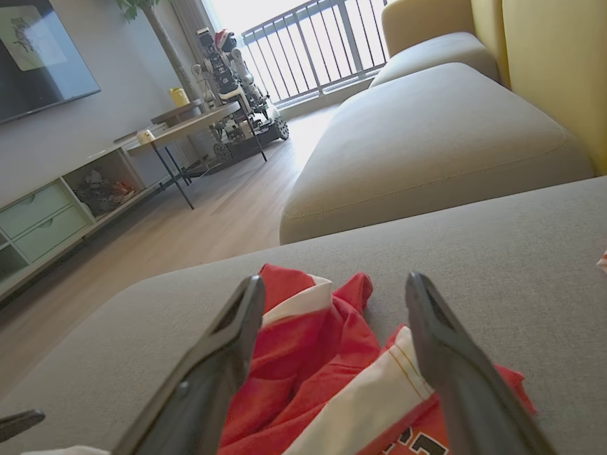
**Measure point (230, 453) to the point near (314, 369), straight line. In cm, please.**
7.0

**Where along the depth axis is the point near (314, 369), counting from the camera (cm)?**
23.9

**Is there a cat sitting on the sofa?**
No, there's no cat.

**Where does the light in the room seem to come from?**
Bright daylight comes in through the window at the back, by the railing.

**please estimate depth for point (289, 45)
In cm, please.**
350.7

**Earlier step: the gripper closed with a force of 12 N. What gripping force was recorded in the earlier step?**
The recorded gripping force was 12 N.

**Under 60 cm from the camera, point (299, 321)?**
yes

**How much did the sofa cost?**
Can't tell from the photo.

